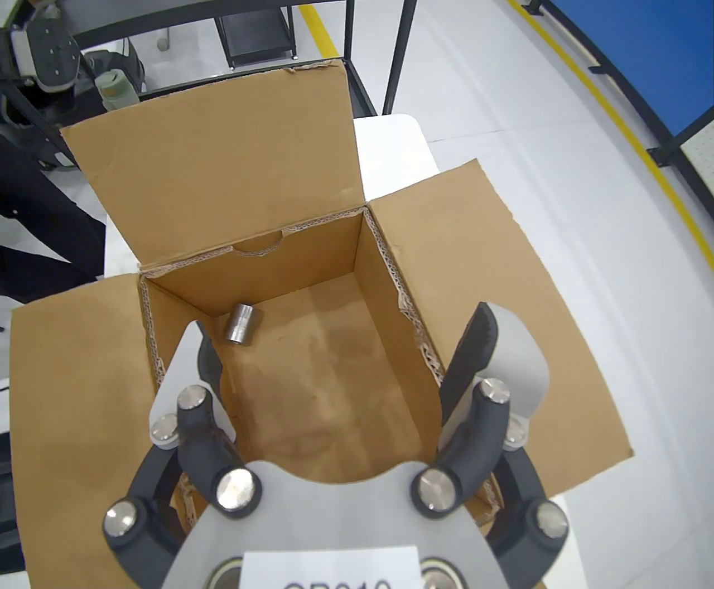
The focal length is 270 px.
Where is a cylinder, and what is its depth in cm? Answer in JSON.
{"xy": [240, 325], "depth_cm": 35.6}
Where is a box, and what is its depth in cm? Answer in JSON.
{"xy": [211, 157], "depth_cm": 21.7}
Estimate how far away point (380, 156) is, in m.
0.511
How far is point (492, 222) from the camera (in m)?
0.259
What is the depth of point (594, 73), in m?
1.696
